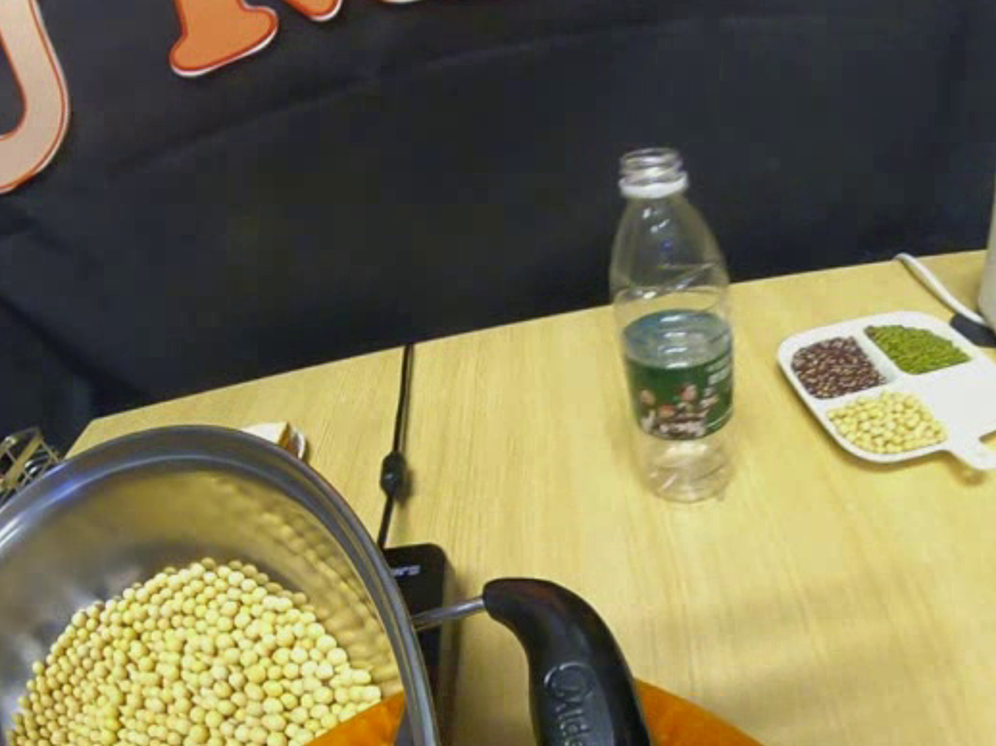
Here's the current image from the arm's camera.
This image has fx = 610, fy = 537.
The real-world width of the plastic bottle is close to 5cm.
The camera is separated from the plastic bottle by 26cm.
